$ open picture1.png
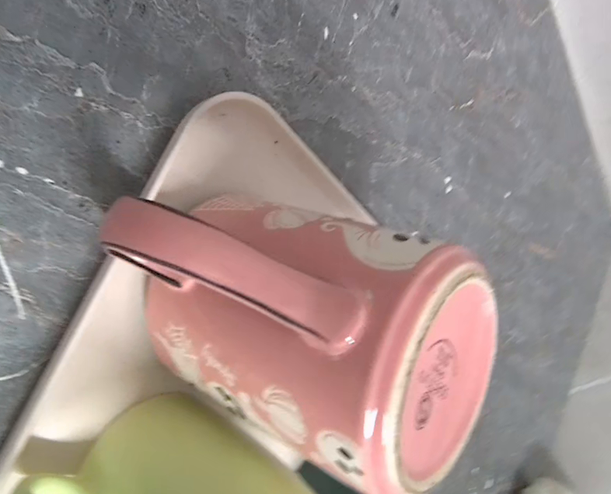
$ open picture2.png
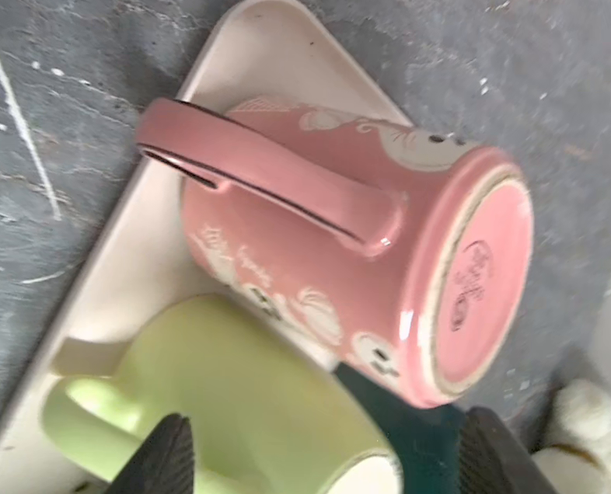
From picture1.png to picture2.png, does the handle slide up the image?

yes

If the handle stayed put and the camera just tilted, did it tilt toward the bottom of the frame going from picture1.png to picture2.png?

yes

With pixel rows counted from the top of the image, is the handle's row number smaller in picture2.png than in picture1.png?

yes

